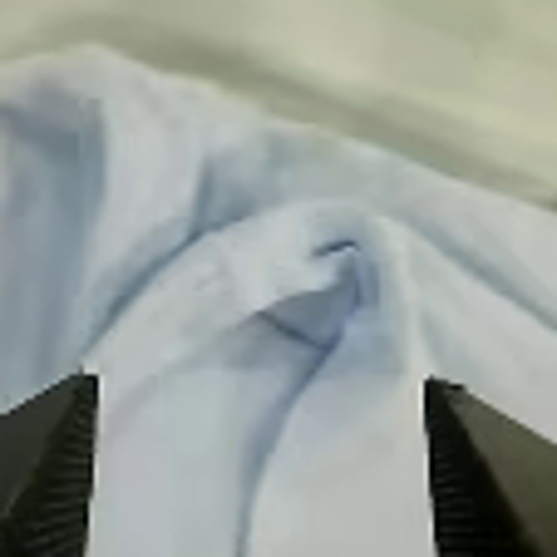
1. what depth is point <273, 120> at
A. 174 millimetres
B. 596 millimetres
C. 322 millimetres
C
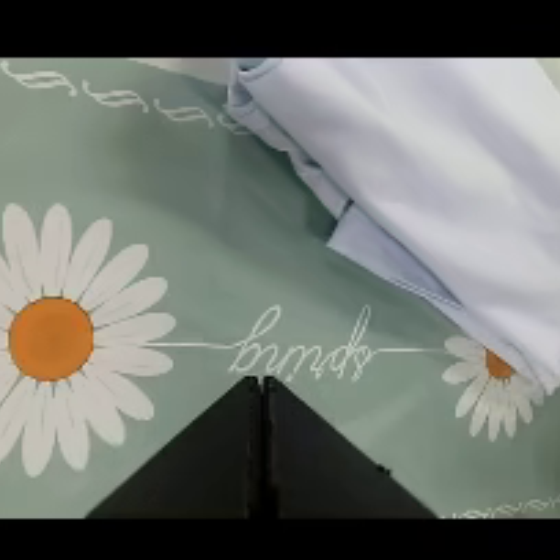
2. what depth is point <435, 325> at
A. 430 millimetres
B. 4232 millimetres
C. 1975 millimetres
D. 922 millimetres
A
